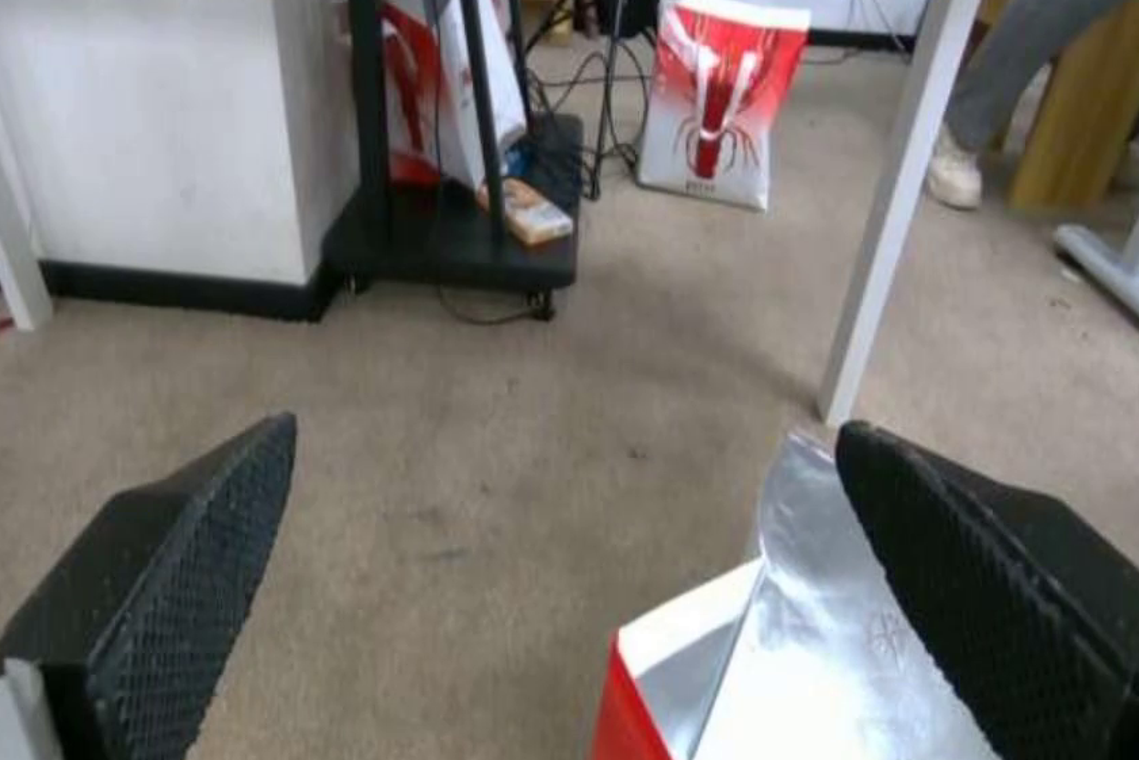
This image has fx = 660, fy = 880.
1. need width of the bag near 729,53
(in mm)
259mm.
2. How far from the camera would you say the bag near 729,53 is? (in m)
1.347m.
